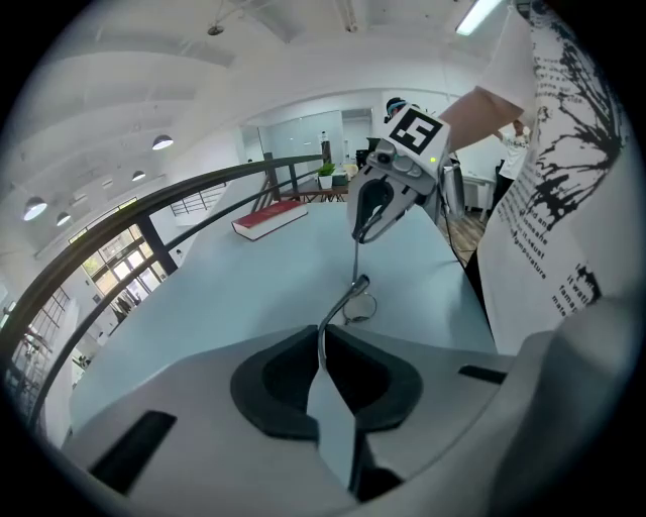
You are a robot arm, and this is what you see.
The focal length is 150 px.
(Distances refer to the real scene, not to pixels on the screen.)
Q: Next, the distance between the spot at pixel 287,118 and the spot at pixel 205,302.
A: 5.839 meters
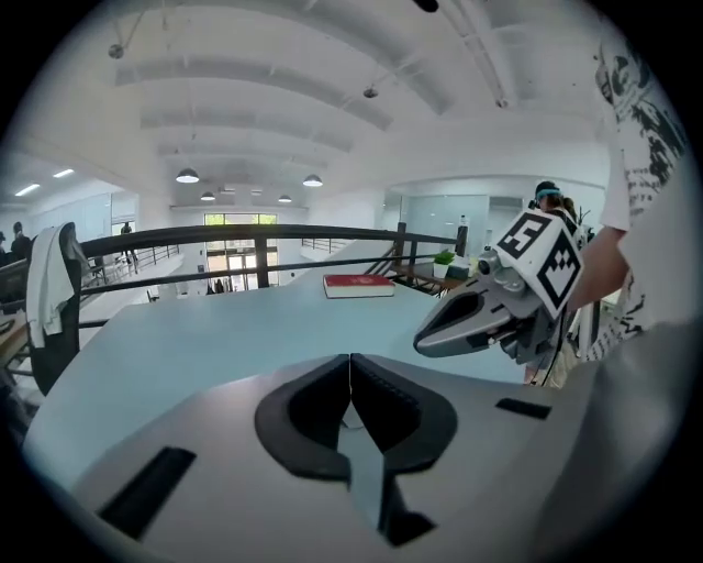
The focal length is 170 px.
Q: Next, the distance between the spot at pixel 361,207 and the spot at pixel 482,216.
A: 3.556 meters
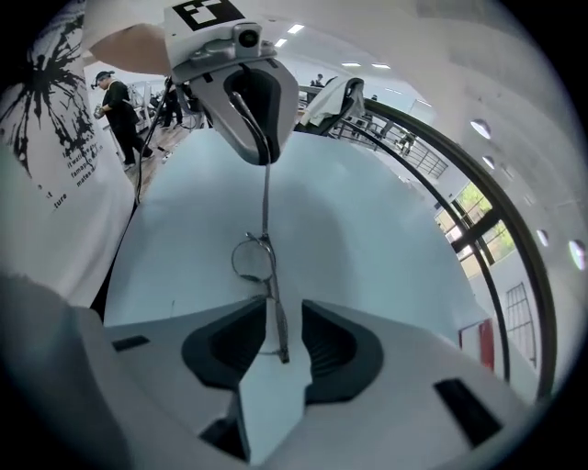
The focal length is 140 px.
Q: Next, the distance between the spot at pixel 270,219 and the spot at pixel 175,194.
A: 0.190 meters
